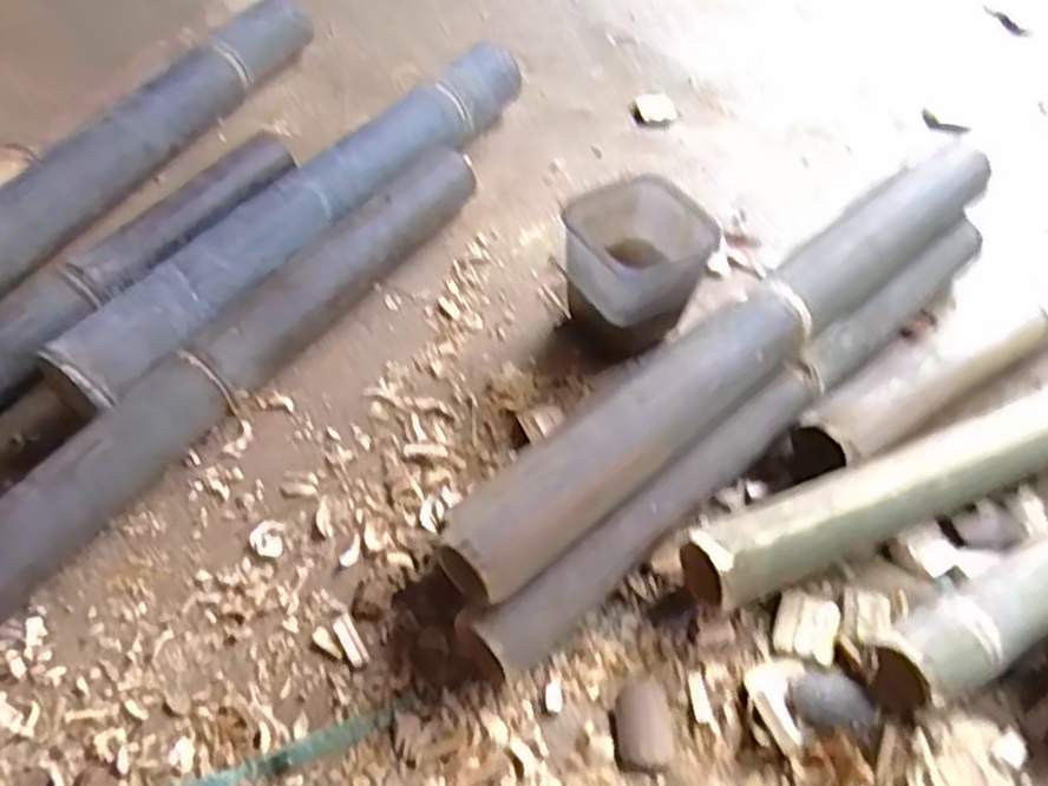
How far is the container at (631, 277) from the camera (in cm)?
79.9
